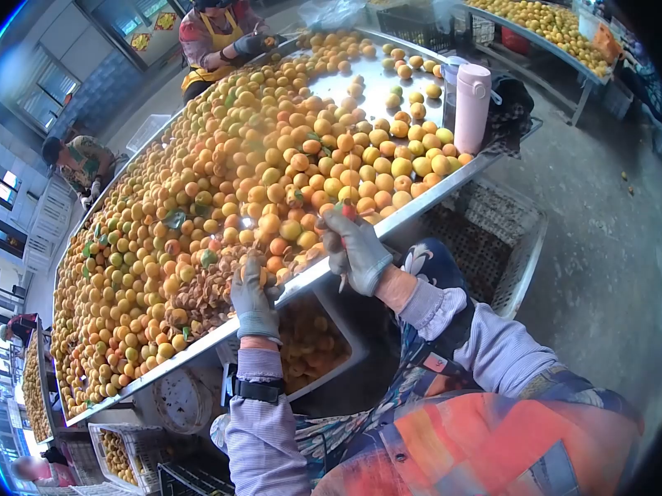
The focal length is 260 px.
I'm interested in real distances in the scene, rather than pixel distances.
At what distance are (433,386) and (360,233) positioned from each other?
27.9cm

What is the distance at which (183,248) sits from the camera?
1.916 feet

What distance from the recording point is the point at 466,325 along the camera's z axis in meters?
0.278

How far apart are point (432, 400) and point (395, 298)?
18.0cm

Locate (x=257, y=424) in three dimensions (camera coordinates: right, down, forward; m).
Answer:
(-0.087, 0.215, 0.245)

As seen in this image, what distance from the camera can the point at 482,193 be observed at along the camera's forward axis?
67.7 centimetres

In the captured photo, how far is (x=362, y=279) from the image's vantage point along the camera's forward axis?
1.051 ft

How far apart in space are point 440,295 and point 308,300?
504 millimetres

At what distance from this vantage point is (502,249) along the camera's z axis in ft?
2.529

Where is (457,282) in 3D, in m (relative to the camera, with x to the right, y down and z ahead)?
(0.215, 0.057, 0.392)

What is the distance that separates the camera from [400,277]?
31.0cm

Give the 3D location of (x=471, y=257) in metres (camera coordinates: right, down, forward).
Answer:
(0.503, 0.030, 0.807)

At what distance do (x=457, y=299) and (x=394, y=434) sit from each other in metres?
0.191

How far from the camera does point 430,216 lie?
2.888 ft

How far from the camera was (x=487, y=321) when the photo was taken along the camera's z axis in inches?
10.52

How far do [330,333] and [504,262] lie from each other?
0.655m

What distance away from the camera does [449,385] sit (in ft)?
1.111

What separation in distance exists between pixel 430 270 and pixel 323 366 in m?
0.422
